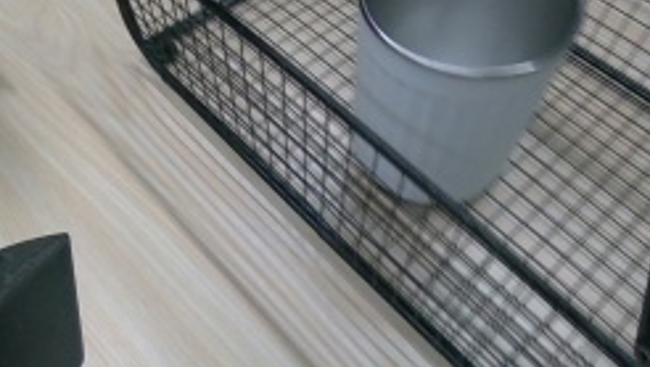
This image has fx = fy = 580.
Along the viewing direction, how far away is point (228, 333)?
26.4 cm

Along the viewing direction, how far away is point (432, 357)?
26.1 cm

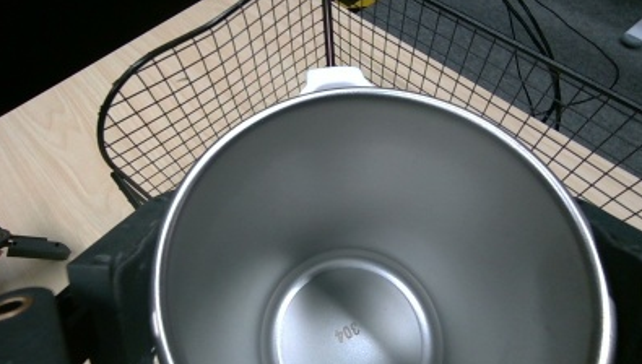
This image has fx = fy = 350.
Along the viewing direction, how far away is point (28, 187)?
35.8 cm

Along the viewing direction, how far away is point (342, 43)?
42.4 cm

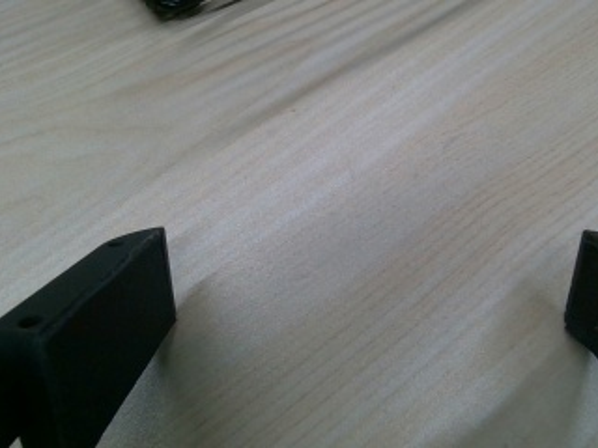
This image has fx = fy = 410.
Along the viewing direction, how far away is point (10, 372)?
5.7 cm

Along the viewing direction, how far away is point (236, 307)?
10.2 cm

